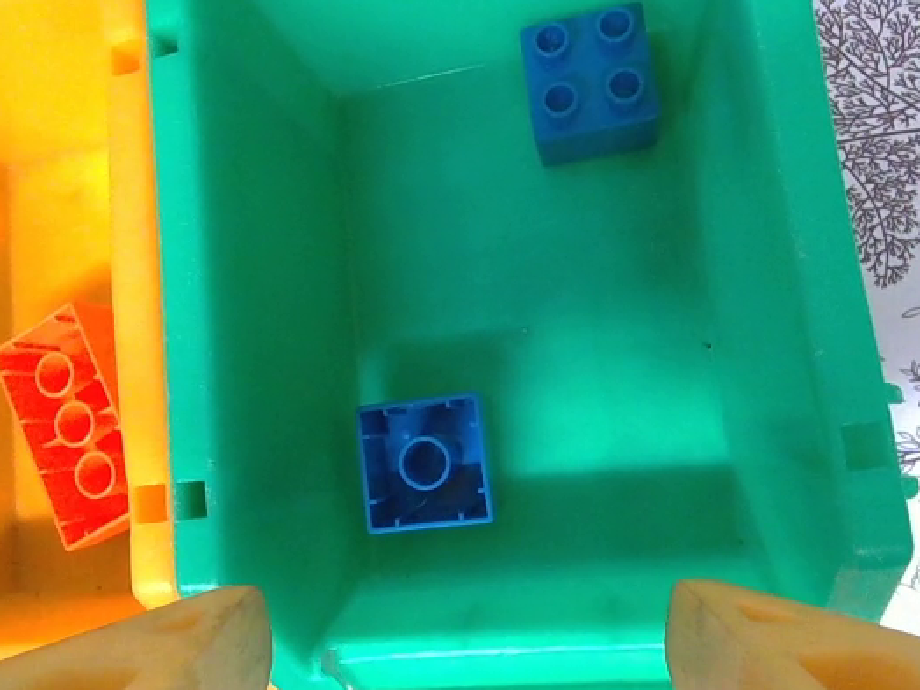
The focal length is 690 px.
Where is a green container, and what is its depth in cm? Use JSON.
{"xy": [244, 285], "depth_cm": 13.9}
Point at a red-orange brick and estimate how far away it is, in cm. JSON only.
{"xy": [69, 425], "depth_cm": 19.6}
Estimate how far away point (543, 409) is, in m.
0.187
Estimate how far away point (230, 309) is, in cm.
13.2
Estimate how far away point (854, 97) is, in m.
0.179
